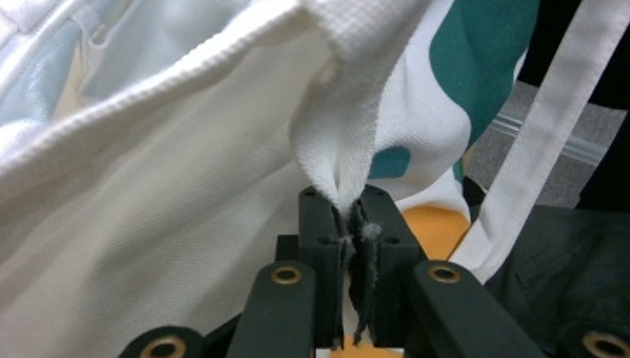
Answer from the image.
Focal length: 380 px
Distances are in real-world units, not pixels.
Checking: how far is pixel <540, 259> from pixel <131, 268>? Tell me briefly.

Approximately 31.2 cm.

Checking: how far is pixel <99, 322> from pixel <526, 280>? Tell me briefly.

Approximately 30.1 cm.

Checking: how far is pixel <108, 237> from pixel <209, 226>? Tell me briefly.

Approximately 3.3 cm.

